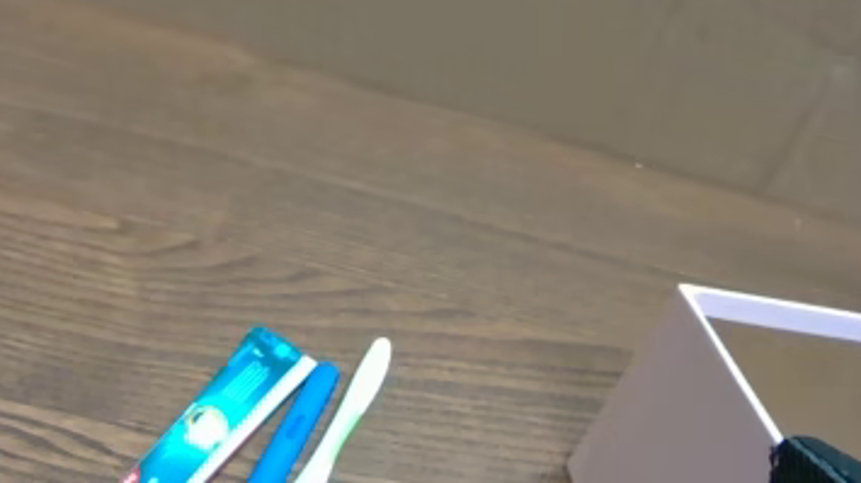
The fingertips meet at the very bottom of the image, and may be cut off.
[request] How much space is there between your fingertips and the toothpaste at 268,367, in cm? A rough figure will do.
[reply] Approximately 23 centimeters.
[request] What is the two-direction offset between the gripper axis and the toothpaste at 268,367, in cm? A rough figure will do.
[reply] Left: 5 centimeters; down: 13 centimeters.
